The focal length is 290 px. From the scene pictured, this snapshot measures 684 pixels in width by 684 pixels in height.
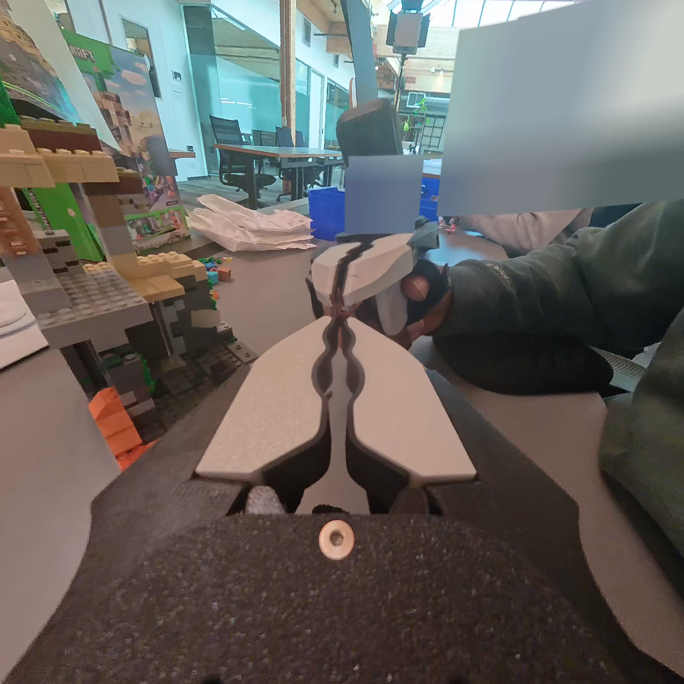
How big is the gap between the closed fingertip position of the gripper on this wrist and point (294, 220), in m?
0.55

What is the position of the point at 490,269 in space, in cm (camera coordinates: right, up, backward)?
(15.4, 7.5, -29.7)

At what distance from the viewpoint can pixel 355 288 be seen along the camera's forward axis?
0.14 meters

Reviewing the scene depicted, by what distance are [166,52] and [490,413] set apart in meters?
6.83

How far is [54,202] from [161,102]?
19.869 ft

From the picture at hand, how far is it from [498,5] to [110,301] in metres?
7.29

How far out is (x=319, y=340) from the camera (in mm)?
108

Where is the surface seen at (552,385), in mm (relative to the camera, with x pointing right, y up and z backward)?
(208, -43, -284)

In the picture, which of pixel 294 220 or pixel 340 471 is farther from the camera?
pixel 294 220

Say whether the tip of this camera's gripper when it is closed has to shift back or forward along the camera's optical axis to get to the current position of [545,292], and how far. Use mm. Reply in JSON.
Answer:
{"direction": "forward", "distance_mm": 159}

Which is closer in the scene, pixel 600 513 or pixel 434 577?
pixel 434 577

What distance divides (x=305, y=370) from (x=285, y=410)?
0.02m

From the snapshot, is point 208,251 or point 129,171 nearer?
point 129,171

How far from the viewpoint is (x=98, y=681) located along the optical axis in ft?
0.12

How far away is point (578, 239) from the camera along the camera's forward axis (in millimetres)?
318

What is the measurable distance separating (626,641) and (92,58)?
64.7 centimetres

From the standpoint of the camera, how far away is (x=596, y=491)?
206 mm

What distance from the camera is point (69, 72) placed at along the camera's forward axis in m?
0.29

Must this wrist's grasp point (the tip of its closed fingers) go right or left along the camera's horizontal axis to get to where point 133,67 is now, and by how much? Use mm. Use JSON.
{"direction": "left", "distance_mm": 309}

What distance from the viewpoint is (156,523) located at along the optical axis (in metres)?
0.05

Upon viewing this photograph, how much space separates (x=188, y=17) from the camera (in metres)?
4.54

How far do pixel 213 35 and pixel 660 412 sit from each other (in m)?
7.10

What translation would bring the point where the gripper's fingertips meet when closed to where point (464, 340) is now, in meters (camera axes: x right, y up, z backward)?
(0.139, -0.008, -0.180)

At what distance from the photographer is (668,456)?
0.602 ft

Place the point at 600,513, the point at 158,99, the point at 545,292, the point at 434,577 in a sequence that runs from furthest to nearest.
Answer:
the point at 158,99, the point at 545,292, the point at 600,513, the point at 434,577

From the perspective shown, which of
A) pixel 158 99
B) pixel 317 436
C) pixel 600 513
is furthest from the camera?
pixel 158 99

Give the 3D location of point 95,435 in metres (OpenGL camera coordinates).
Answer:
(-0.175, -0.066, -0.204)
